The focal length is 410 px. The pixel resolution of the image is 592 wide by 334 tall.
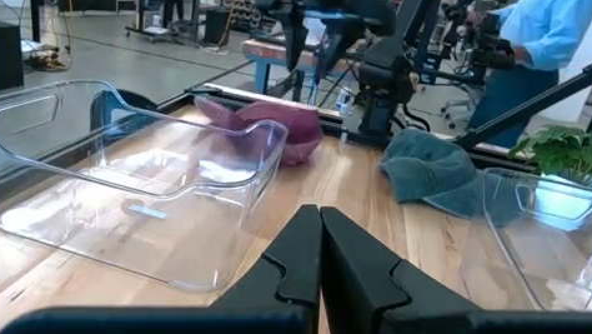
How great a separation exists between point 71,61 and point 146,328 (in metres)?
4.098

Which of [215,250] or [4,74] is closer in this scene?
[215,250]

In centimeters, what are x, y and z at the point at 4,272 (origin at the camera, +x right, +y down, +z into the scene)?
(-23.3, 8.4, 31.8)

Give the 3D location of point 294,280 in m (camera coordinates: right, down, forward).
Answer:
(0.000, 0.018, 0.066)

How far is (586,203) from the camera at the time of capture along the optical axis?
0.563 m

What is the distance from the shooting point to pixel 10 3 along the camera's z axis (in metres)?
3.578

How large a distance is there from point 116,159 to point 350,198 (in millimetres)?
316

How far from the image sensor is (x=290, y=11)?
512 mm

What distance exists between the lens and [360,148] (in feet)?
2.455

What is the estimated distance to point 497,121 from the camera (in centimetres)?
76.7

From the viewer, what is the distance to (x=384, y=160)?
0.653 meters

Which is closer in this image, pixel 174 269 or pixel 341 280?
pixel 341 280

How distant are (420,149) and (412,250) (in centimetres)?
26.7

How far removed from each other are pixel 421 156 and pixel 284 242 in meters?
0.630

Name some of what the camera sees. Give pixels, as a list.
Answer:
- blue shirt [546, 4]

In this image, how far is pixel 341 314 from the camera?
81 mm

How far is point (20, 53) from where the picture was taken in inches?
125.27

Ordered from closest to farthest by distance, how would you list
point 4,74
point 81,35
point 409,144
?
point 409,144 → point 4,74 → point 81,35
